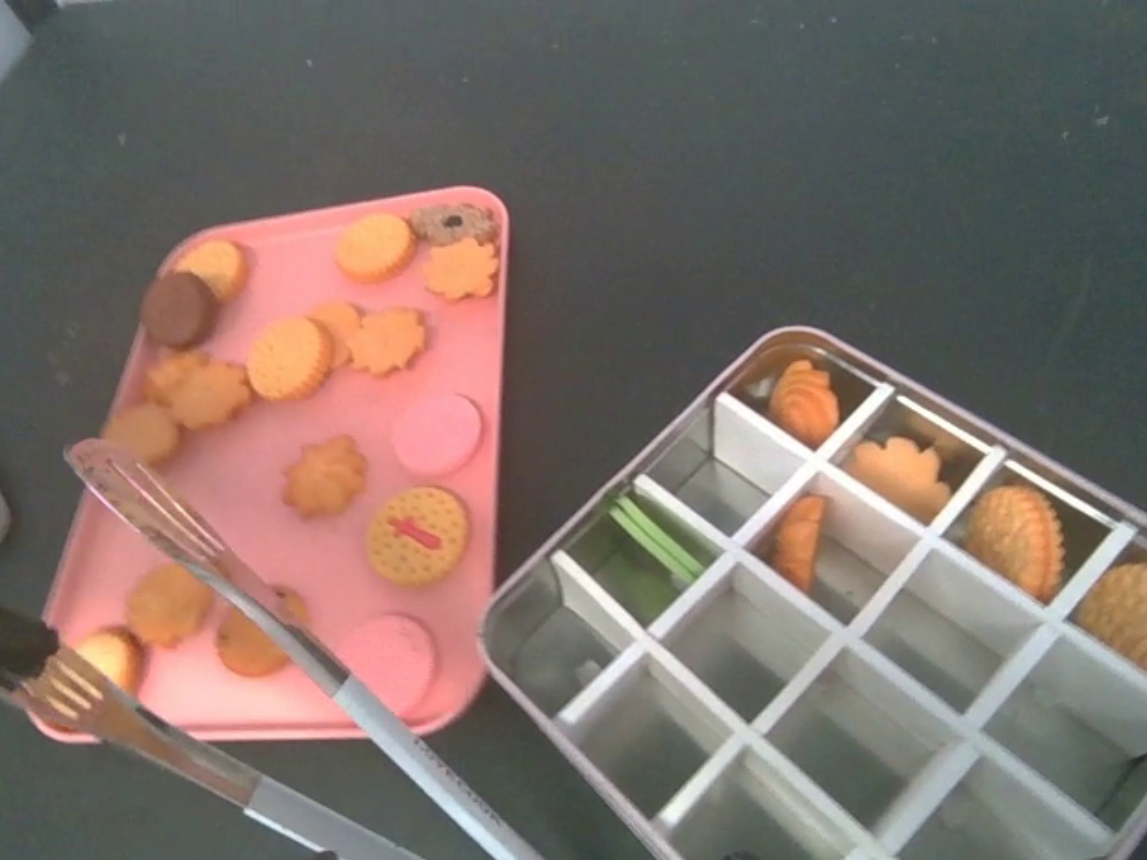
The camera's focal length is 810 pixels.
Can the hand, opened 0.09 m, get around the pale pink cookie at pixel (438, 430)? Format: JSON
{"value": true}
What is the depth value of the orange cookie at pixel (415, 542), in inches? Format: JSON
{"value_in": 14.1}
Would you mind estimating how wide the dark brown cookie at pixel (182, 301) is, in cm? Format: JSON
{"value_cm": 4.5}
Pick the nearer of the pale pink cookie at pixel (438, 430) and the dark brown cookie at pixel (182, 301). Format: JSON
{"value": "pale pink cookie"}
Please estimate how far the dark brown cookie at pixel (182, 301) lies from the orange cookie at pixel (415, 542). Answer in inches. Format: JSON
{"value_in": 8.4}
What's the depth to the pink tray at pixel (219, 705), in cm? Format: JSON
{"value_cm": 34.8}
